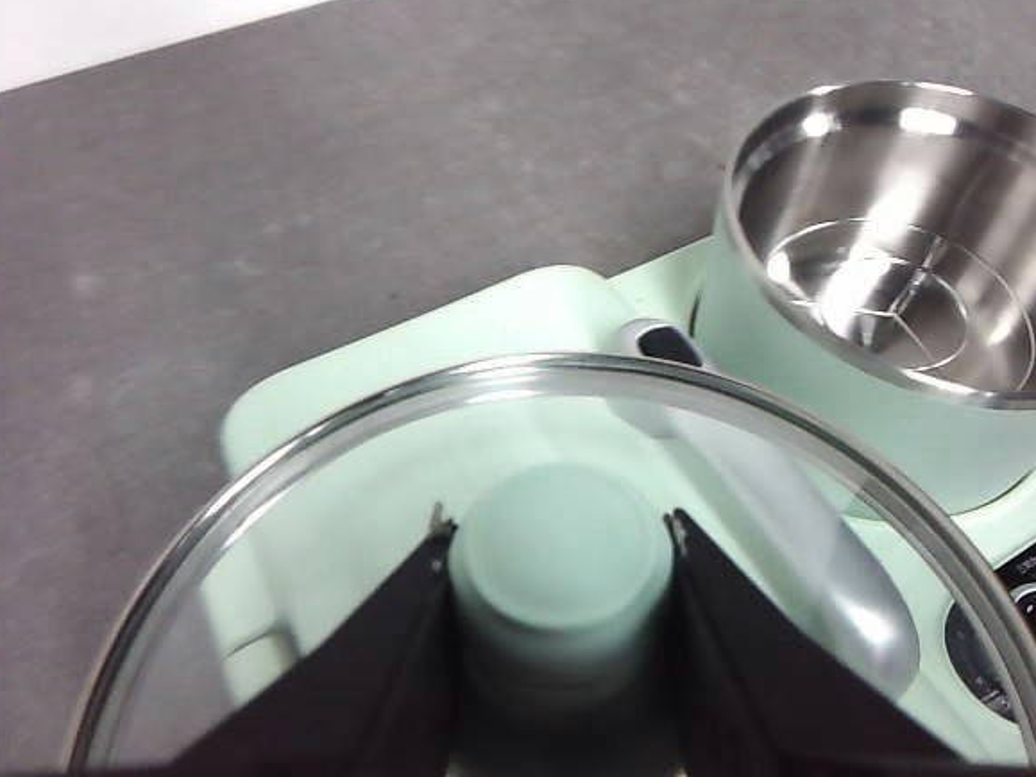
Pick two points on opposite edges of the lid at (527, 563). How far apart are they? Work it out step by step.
Physical size ≈ 15.4 cm
Edge pixels: (162, 558), (989, 570)
Size in pixels = √((989 - 162)² + (570 - 558)²) = 827 px
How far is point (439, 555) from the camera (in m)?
0.105
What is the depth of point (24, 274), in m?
0.447
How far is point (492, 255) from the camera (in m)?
0.464
